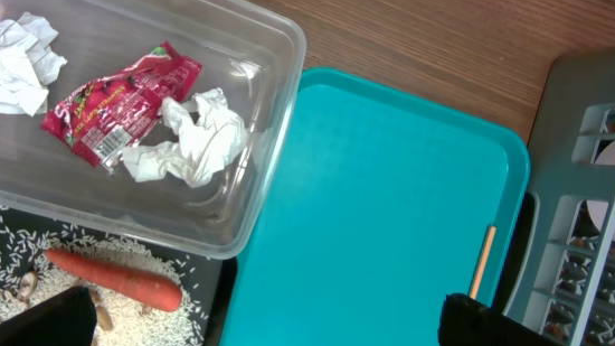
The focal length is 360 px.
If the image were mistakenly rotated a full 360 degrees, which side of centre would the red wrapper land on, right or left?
left
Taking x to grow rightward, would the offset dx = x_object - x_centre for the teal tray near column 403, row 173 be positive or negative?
positive
